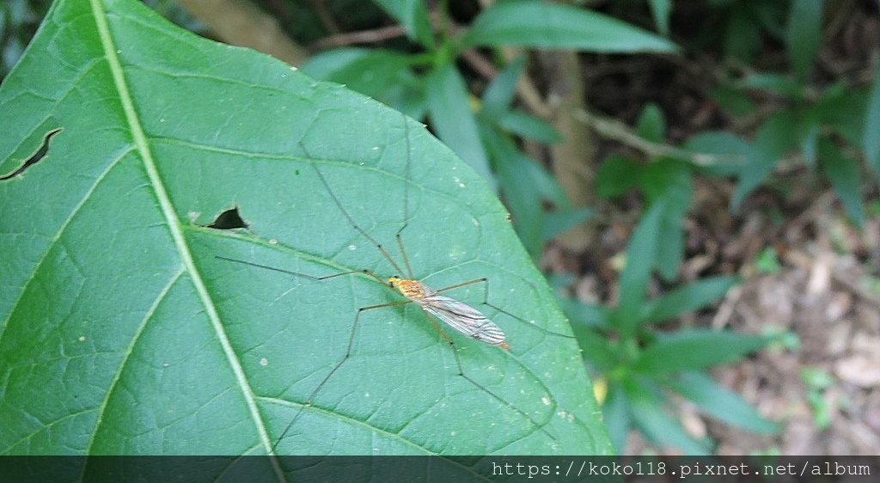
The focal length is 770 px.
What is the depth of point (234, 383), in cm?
14.4
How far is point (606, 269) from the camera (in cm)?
52.5
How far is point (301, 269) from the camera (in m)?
0.158
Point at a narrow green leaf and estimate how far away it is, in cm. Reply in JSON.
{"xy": [696, 350], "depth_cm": 38.8}
